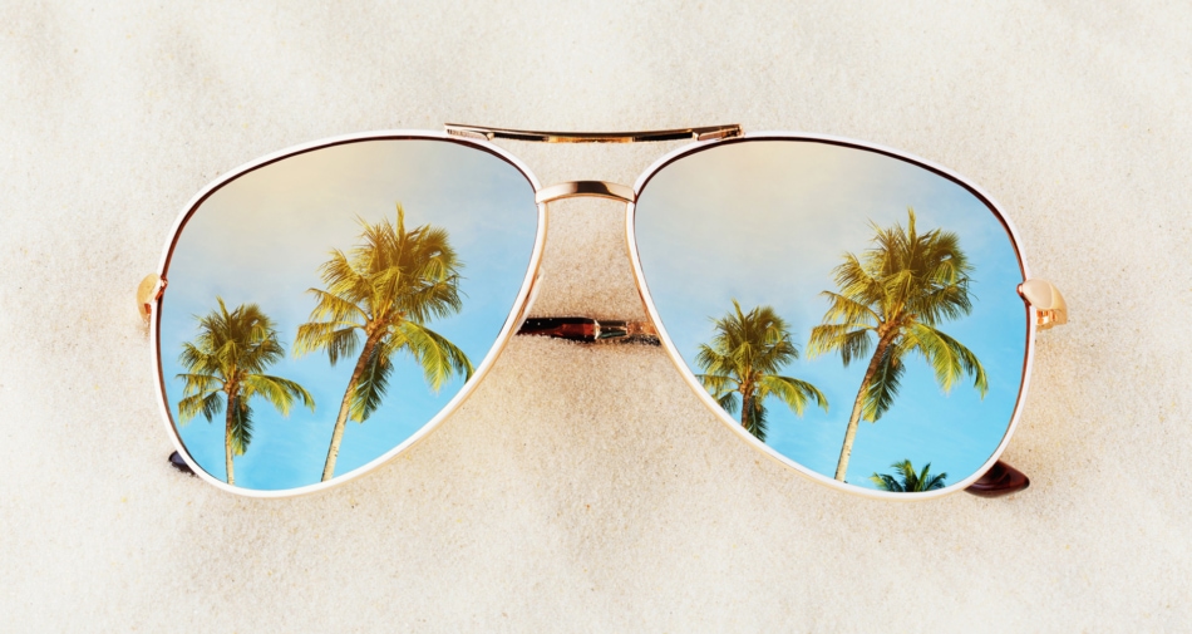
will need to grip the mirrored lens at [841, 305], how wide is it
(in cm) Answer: 6.6 cm
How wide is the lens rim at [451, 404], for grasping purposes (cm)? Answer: 6.5 cm
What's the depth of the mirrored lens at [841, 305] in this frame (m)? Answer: 0.129 m
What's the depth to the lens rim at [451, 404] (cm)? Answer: 12.7 cm
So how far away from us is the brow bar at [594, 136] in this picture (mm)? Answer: 137 mm
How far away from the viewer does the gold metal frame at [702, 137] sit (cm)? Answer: 14.1 cm
